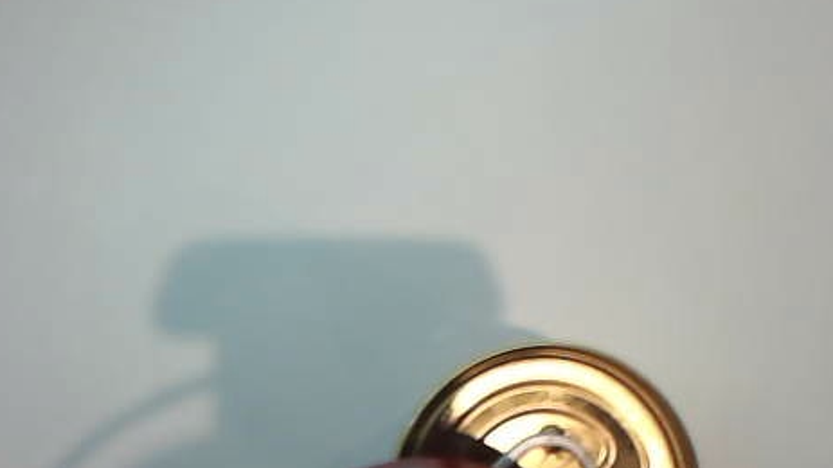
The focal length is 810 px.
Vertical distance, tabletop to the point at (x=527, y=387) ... 0.073 meters
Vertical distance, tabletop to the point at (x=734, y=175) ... 0.000 meters
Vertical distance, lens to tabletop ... 0.214 meters
